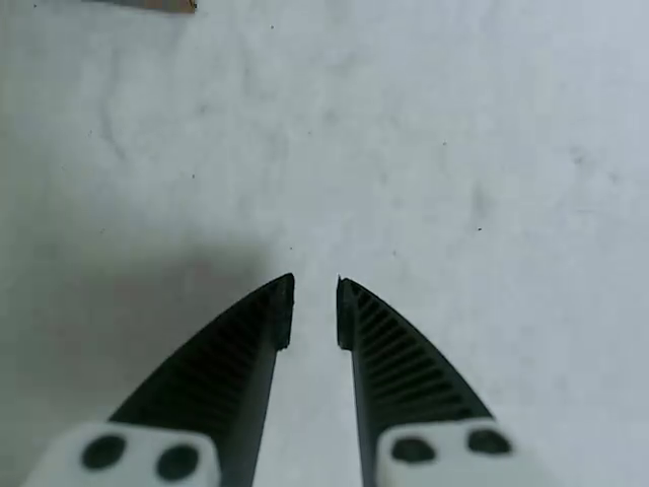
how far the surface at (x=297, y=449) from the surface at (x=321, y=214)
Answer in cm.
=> 8 centimetres
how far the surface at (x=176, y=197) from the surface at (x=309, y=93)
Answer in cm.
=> 7 centimetres
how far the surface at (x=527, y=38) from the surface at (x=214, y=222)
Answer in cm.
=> 16 centimetres
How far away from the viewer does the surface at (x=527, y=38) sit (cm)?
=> 20 centimetres
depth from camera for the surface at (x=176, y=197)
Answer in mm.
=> 166 millimetres
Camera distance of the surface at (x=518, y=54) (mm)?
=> 199 millimetres
